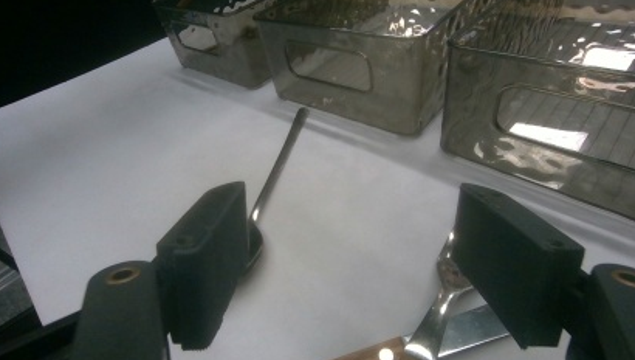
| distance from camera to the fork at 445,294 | 16 centimeters |
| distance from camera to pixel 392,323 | 16 centimeters |
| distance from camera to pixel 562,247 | 7 centimeters |
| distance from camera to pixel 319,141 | 27 centimeters |
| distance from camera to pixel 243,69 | 34 centimeters |
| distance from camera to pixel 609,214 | 18 centimeters |
